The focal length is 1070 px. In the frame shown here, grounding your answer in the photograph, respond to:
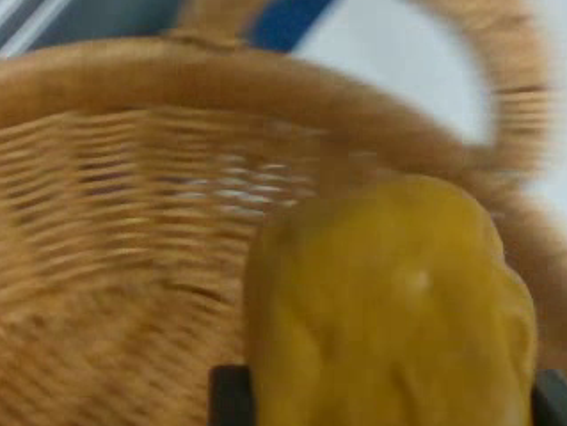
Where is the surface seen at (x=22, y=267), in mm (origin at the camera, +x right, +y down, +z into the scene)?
(-84, 17, 341)

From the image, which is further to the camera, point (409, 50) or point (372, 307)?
point (409, 50)

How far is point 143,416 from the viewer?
0.331 meters

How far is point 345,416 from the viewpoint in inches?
6.03

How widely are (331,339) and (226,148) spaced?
181mm

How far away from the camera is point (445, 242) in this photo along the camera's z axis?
165mm

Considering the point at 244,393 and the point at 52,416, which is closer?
the point at 244,393

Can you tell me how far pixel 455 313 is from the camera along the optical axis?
159 millimetres

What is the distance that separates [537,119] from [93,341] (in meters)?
0.153

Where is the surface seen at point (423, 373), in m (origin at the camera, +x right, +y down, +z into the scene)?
(0.020, 0.023, 0.155)

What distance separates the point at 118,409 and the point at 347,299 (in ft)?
0.618

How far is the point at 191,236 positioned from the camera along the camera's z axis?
351 millimetres

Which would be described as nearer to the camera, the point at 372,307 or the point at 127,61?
the point at 372,307

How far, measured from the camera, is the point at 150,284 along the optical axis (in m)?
0.348

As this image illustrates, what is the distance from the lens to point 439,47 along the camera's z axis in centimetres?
40.7

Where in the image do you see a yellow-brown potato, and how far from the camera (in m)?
[393,370], 0.155 m

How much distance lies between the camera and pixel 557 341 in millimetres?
288

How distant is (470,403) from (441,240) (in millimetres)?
26
